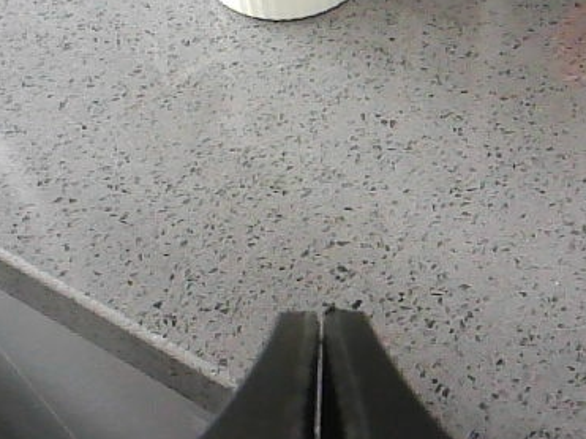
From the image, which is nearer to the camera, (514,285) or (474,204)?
(514,285)

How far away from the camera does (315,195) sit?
0.29 m

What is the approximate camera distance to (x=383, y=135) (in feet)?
0.99

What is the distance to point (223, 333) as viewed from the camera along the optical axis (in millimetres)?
257

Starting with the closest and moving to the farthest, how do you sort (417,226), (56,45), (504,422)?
(504,422), (417,226), (56,45)

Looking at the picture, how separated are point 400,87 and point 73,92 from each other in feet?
0.45

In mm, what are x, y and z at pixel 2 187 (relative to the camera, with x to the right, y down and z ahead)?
(-112, -13, 305)

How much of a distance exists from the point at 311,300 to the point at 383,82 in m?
0.11

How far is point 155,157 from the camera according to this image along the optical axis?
30.6 centimetres

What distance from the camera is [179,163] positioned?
0.30 meters

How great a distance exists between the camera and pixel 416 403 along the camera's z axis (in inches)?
3.35

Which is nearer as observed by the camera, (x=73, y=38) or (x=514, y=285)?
(x=514, y=285)

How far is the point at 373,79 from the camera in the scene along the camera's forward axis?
32.0 centimetres

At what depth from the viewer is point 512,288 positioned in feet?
0.83

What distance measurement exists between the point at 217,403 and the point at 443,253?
0.09 meters

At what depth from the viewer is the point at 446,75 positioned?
31.7 centimetres

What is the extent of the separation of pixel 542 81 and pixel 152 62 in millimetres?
165

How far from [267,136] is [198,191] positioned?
0.04 metres

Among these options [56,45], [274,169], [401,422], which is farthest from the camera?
[56,45]

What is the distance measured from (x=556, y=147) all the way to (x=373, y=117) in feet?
0.23

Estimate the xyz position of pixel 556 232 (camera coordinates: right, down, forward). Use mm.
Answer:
(91, 5, 266)

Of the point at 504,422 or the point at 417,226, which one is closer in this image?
the point at 504,422

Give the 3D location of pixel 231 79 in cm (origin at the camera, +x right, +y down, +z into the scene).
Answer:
(-2.6, -5.9, 32.8)
